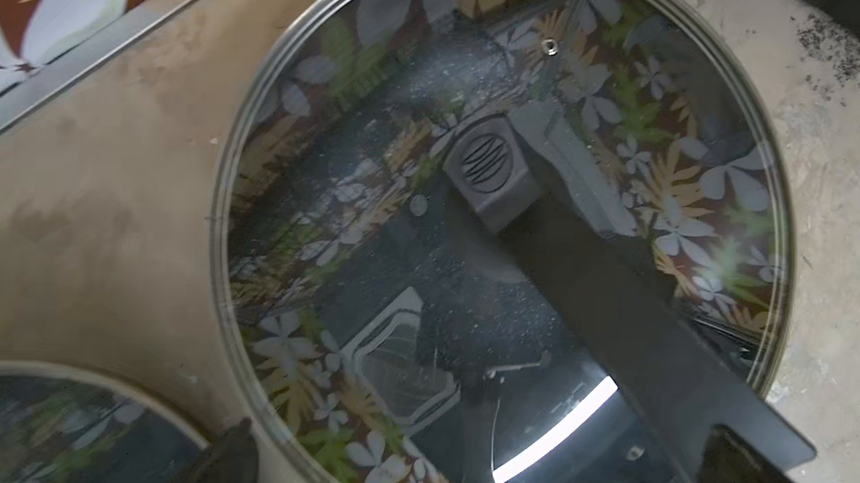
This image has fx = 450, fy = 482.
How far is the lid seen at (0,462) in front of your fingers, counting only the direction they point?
Roughly 122 mm
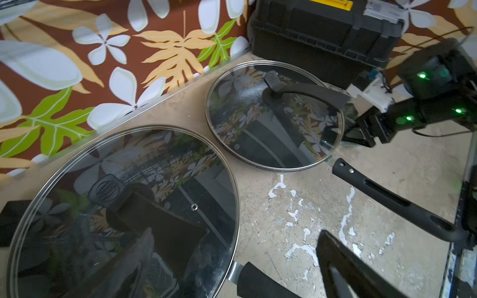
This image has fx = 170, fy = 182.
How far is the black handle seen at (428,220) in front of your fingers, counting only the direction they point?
Roughly 102 mm
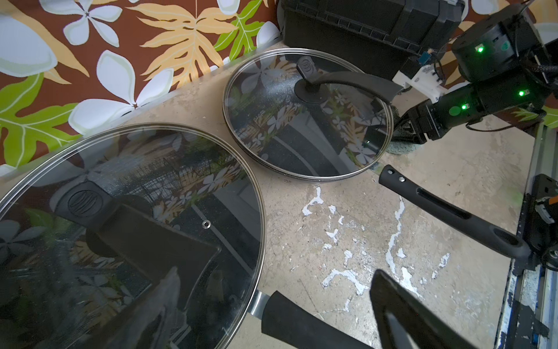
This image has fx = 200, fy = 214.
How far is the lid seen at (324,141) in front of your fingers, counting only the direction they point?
Roughly 231 mm
